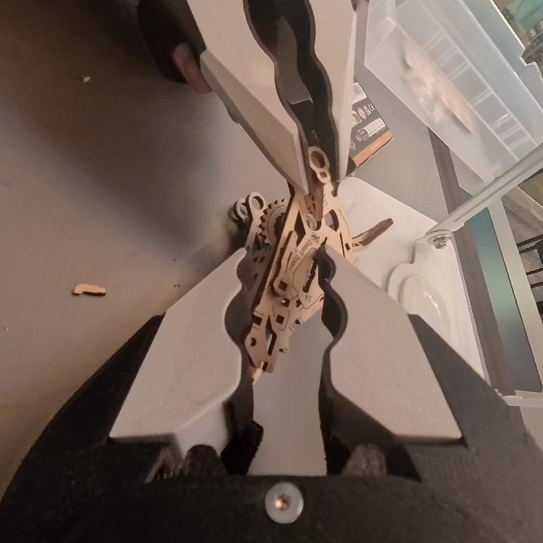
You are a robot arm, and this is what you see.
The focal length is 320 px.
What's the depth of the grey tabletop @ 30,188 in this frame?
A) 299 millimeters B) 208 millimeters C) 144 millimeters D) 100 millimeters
C

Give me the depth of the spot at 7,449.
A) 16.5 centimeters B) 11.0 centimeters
B

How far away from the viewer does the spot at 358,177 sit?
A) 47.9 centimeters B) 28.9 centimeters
B

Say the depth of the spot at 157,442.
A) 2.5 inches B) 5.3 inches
A

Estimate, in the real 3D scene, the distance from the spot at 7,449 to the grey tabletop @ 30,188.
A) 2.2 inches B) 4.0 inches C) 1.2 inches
B

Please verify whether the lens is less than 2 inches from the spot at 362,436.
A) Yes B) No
B

